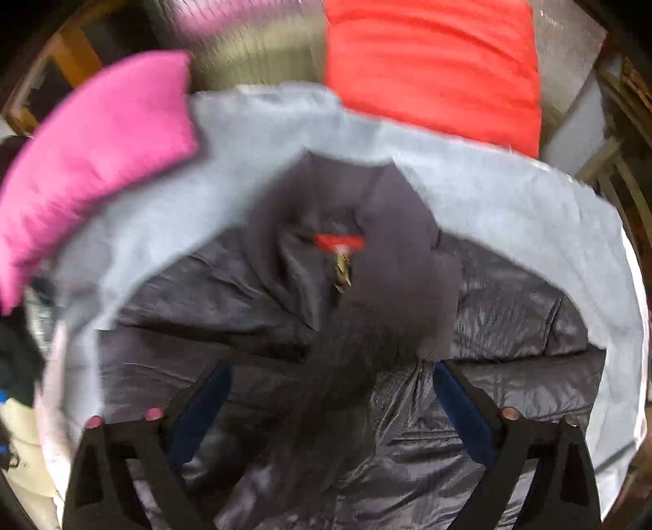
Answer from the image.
Q1. Estimate the distance that separates pixel [477, 377] and pixel [362, 291]. Give it in metres.
A1. 0.118

Q2. Estimate the distance that separates pixel [136, 196] and pixel [235, 331]. Give it in metres.
A2. 0.185

Q3. Estimate the distance that separates pixel [335, 80] and pixel [225, 176]. Give it in metres.
A3. 0.240

Q4. Along the viewing direction, how far away is pixel [335, 80]? Give it in metres.
A4. 0.280

